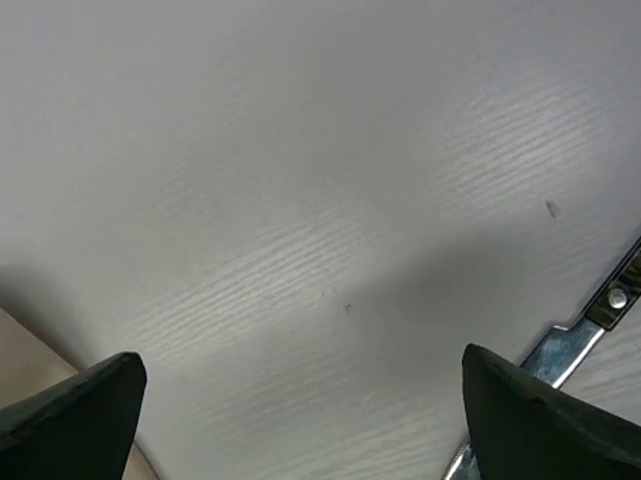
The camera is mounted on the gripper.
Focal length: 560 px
Input: Find the left/right offset of the knife relative to the tips of the gripper. Measure in centimeters.
Output: right 10.1
Input: Distance from the jaw tips to the knife along the approach axis (centimeters)?
Output: 4.1
